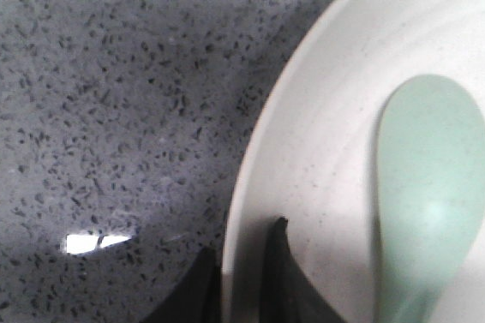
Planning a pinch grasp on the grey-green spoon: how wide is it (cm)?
3.4
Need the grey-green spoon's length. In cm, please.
7.7
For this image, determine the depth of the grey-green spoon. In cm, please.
13.6
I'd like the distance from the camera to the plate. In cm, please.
13.1
